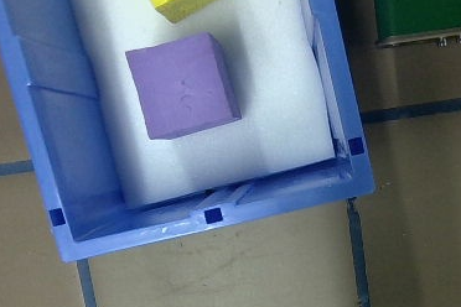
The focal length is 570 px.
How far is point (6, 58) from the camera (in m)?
0.34
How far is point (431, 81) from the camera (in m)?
0.47
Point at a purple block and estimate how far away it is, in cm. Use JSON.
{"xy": [184, 83], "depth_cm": 38.1}
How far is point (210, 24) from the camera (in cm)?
43.1
